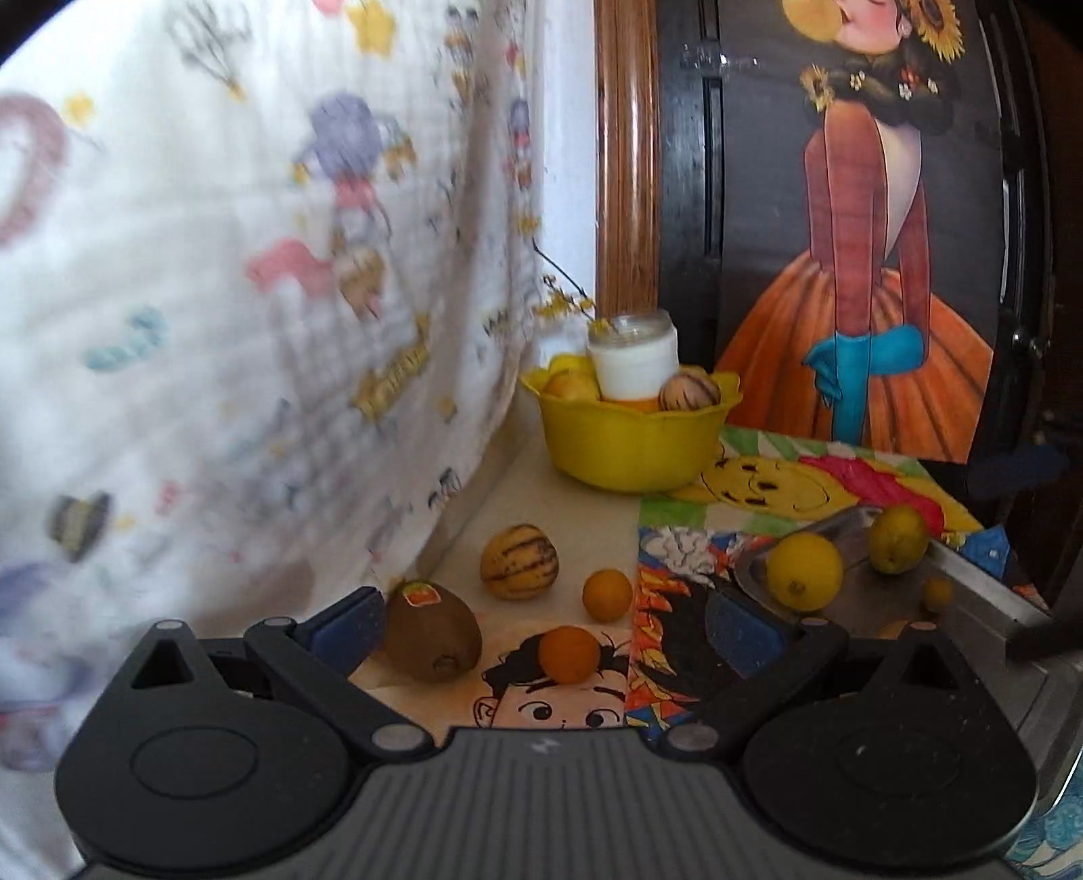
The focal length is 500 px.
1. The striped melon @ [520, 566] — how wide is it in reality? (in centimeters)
roughly 5.1 cm
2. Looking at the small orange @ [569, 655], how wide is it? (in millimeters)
roughly 34 mm
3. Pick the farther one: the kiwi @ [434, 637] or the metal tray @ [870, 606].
the metal tray
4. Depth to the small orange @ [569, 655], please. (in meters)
roughly 0.258 m
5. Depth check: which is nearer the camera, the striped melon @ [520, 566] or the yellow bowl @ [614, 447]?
the striped melon
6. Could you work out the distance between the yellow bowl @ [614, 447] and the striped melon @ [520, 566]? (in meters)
roughly 0.159 m
